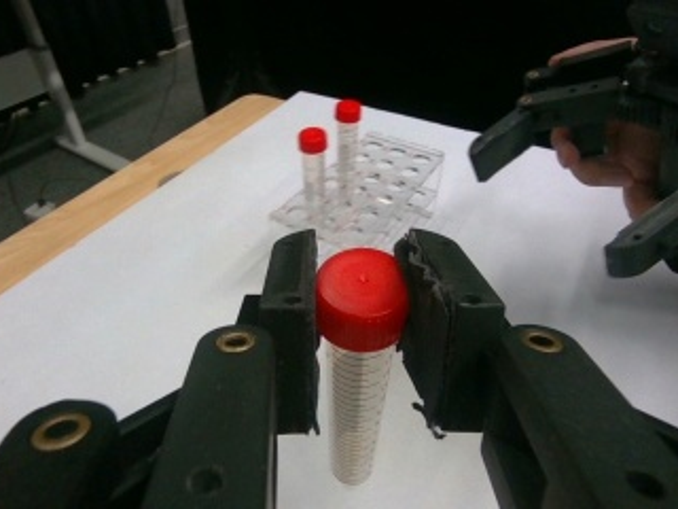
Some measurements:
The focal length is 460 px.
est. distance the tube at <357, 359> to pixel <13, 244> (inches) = 20
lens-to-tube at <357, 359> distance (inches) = 4
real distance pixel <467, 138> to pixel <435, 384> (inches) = 21
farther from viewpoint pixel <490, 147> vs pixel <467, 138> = pixel <467, 138>
